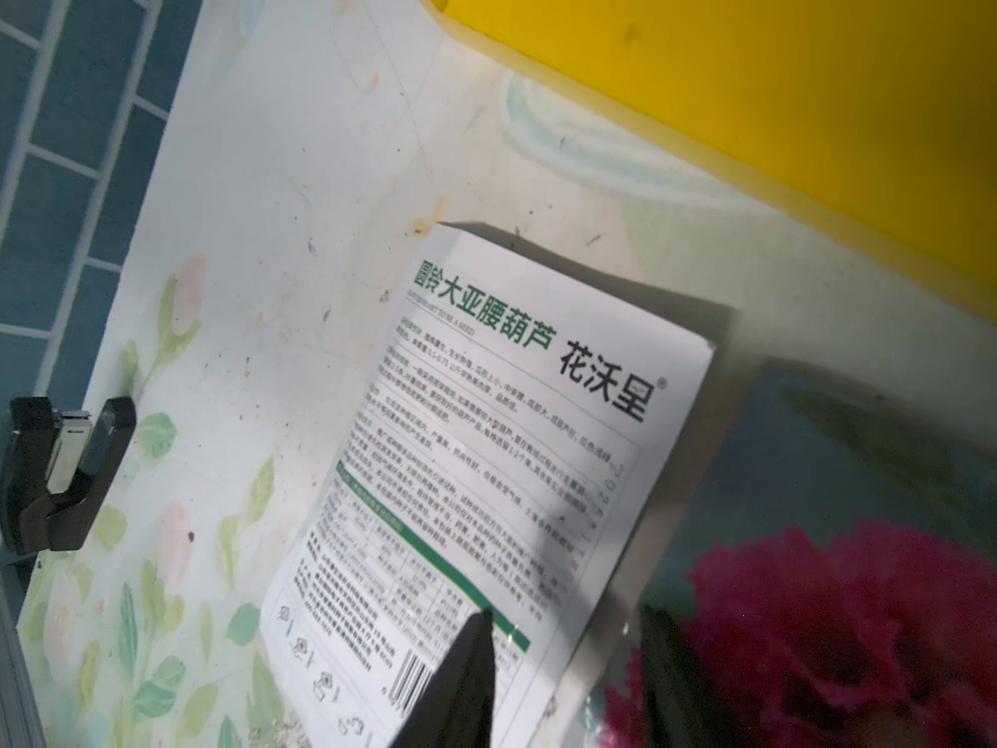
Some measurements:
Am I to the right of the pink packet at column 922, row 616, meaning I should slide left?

No

